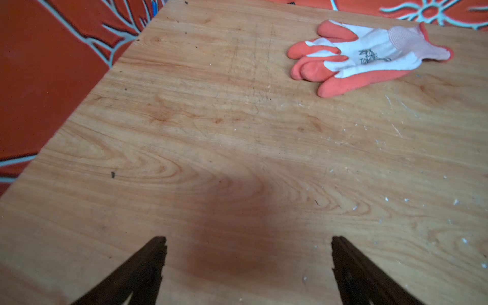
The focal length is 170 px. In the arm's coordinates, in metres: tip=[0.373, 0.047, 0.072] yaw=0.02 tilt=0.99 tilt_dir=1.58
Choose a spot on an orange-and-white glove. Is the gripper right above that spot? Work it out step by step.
Orange-and-white glove: pixel (356, 56)
Spot straight below the gripper: (246, 246)
Gap right in the image ~ 0.153 m
Gap up in the image ~ 0.213 m
Image right, in the arm's axes = (cos(yaw), sin(yaw)) = (cos(0.02), sin(0.02)) = (1.000, 0.020)
Image up, in the arm's axes = (-sin(yaw), cos(yaw)) = (-0.020, 1.000)
Move = gap right * image right + gap up * image up = 0.153 * (1.000, 0.020) + 0.213 * (-0.020, 1.000) = (0.149, 0.216) m
New position = tip + move = (0.373, 0.047) + (0.149, 0.216) = (0.522, 0.263) m
Length of the move = sqrt(0.149**2 + 0.216**2) = 0.262 m
Lined up (within 0.02 m)? 0.262 >= 0.02, so no
